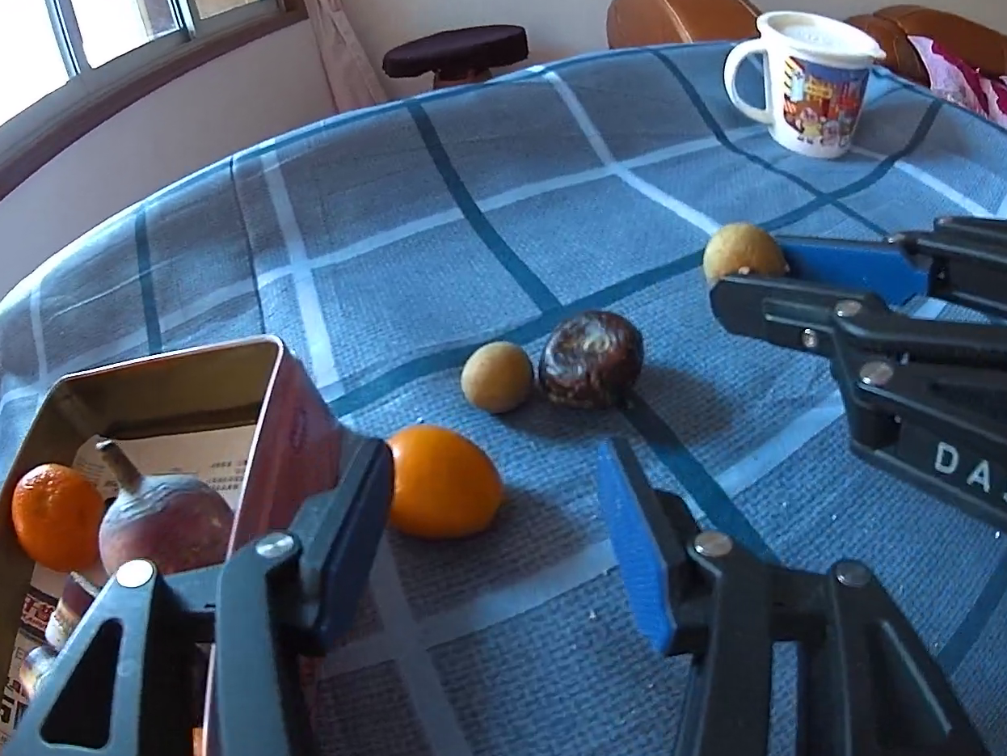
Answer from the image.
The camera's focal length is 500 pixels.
Question: If a scanner read the photo column by column starting from the left, which would it reach first: the cartoon mug or the dark wrinkled fruit at (590, 364)?
Answer: The dark wrinkled fruit.

Question: If the image is read out row by row starting from the top, is the cartoon mug reached before the dark wrinkled fruit at (590, 364)?
Answer: Yes.

Question: If the cartoon mug were nudged toward the picture's centre line, which way would it travel, left or right?
Answer: Left.

Question: Shooting from very close at one fixed distance, which of the dark wrinkled fruit at (590, 364) or the cartoon mug would need fewer photos stitched together to cover all of it?
Answer: The dark wrinkled fruit.

Question: If the only one of the dark wrinkled fruit at (590, 364) and the cartoon mug left unmoved is the one nearest the lens, is the dark wrinkled fruit at (590, 364) left unmoved?
Answer: Yes.

Question: If a depth image from this camera shows near things brighter, would the dark wrinkled fruit at (590, 364) appear brighter than the cartoon mug?
Answer: Yes.

